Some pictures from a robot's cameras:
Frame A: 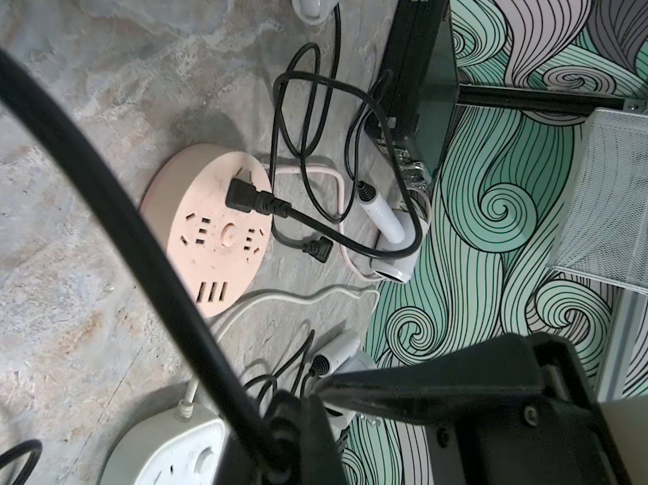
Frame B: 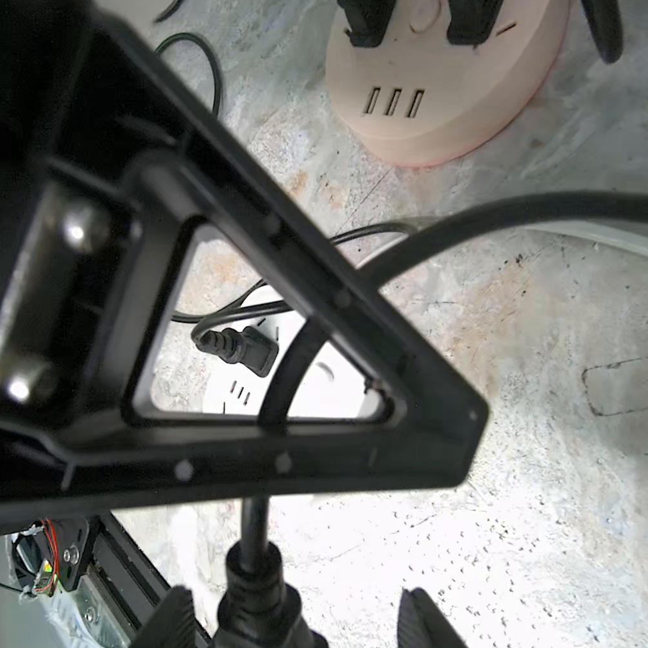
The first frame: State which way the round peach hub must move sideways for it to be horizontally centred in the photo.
Right
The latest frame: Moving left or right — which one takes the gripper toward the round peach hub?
Right
